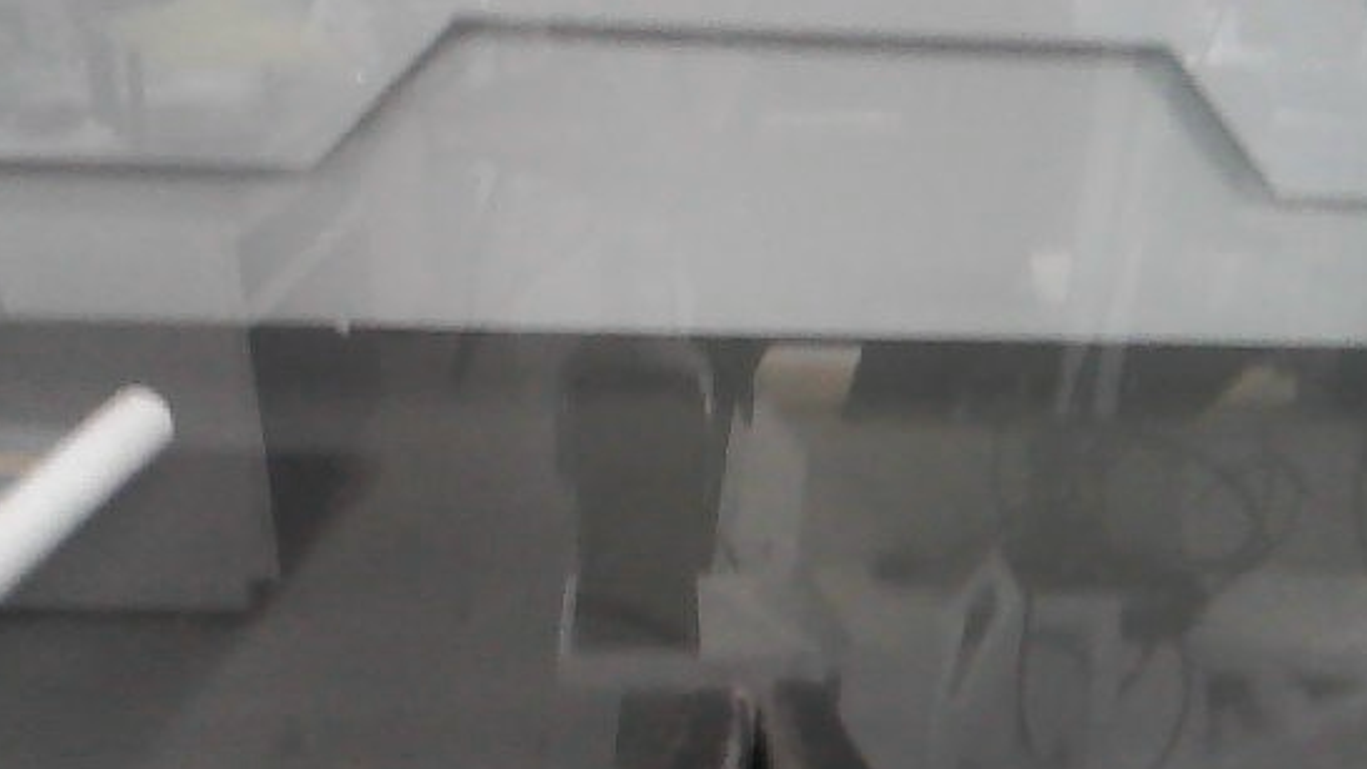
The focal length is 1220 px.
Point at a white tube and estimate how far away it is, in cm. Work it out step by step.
Position in the image: (68, 499)
Edge pixels: (32, 464), (86, 523)
Apparent size = √((86 - 32)² + (523 - 464)²) = 80 px
Physical size ≈ 3.9 cm
Distance = focal length × physical size / apparent size = 1220 × 3.9 / 80 = 59.5 cm
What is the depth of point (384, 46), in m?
0.87
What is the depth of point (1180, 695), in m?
0.55
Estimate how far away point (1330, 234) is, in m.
0.99
